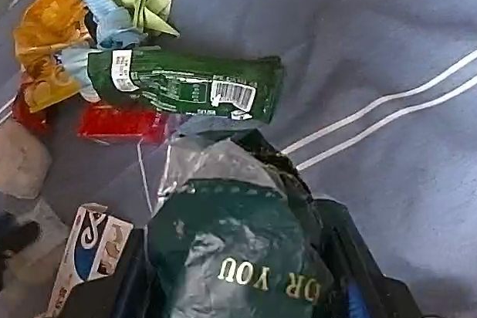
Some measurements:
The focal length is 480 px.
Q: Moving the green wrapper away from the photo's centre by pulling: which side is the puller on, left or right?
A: left
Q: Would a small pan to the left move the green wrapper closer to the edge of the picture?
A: no
